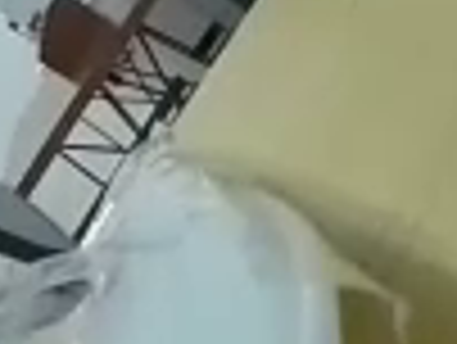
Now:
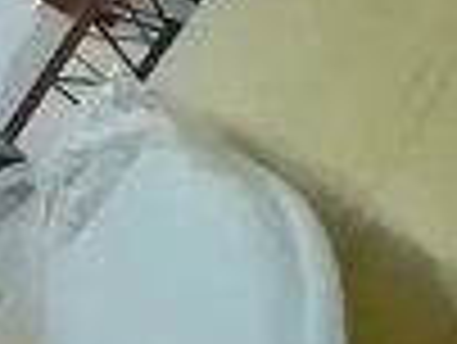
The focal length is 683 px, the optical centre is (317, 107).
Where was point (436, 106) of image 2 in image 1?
[445, 210]
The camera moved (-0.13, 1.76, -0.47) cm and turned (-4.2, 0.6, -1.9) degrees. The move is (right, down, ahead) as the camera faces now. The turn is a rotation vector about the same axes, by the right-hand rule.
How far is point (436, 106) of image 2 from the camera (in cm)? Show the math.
In image 1: (445, 210)
Lens distortion: small
Corrected for the turn = (445, 210) rotated by (4.2, -0.6, 1.9) degrees = (434, 163)
Shift in y = 163 - 106 = 57 px
Pixels from centre = 163 - 107 = 56 px
Depth = (focal length * move down - pixels from centre * move ahead) / shift = (683 * 1.76 - 56 * (-0.47)) / 57 = (1202.08 - (-26.32)) / 57 = 1228.4 / 57 = 21.6 cm
